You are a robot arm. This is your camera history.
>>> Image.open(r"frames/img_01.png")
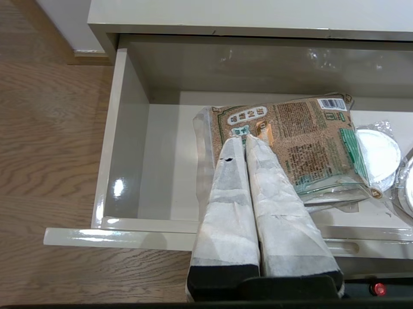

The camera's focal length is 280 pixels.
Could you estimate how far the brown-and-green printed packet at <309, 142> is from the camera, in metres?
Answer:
0.481
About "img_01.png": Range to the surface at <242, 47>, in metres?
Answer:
0.420
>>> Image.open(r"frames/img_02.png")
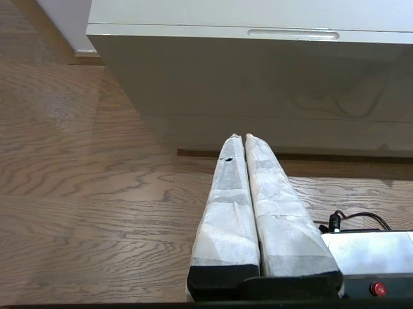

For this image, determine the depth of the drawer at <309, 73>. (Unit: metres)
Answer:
0.444
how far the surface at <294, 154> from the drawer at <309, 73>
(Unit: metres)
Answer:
0.543
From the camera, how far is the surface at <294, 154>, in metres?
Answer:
0.953
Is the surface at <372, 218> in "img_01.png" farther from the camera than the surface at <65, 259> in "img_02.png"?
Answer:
no
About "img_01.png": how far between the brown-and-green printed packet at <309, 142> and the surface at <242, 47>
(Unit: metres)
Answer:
0.196
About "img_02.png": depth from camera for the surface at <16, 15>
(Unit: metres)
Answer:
1.192
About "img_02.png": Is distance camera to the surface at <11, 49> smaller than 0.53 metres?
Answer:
no
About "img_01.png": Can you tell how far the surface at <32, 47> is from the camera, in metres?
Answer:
1.138
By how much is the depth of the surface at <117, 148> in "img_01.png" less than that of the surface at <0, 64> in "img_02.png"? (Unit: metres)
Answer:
0.713
